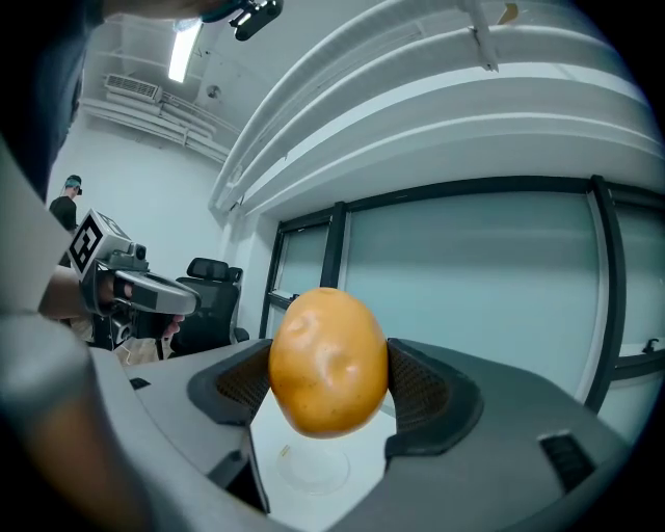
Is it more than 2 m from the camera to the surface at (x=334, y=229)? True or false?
false
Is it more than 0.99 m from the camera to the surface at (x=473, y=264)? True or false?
false
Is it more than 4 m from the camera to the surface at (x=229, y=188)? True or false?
false
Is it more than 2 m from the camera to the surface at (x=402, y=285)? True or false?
false
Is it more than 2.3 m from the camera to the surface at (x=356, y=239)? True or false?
false
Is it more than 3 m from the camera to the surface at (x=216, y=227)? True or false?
false
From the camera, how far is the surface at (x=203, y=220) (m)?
About 2.015 m.
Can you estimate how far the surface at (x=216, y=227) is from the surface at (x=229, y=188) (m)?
It comes to 0.714 m.
